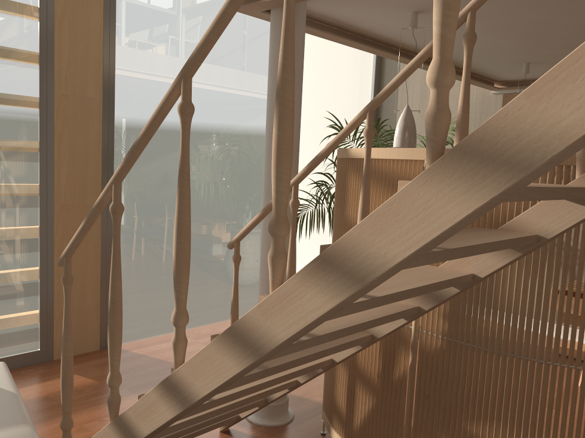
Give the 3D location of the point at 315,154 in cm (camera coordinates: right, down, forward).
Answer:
(25, -71, 581)

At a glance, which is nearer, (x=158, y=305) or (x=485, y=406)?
(x=485, y=406)

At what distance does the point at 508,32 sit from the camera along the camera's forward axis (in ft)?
11.5

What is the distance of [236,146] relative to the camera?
5.00 meters

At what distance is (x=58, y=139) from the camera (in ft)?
12.5

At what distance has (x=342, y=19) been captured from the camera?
3373 millimetres

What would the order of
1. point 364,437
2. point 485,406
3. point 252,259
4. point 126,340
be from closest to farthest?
1. point 485,406
2. point 364,437
3. point 126,340
4. point 252,259

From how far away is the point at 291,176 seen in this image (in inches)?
120

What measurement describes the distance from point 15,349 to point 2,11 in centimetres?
230

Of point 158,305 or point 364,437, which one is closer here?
point 364,437

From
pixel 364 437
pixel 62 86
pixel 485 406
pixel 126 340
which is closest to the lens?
pixel 485 406

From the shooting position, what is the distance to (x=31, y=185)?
3713 millimetres

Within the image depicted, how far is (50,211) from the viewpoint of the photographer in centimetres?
382

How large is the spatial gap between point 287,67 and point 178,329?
87 cm

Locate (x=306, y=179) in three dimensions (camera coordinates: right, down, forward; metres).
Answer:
(0.16, -0.43, 5.75)

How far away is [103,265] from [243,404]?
2.27 metres

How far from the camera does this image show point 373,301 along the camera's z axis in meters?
1.49

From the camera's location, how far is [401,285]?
5.47 ft

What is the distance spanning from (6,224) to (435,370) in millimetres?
2971

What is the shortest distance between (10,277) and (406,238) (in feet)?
11.3

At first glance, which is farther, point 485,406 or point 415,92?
point 415,92

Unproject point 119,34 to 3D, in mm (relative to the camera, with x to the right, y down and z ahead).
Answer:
(-1329, -1418, 4063)

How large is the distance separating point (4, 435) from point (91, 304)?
7.87 ft
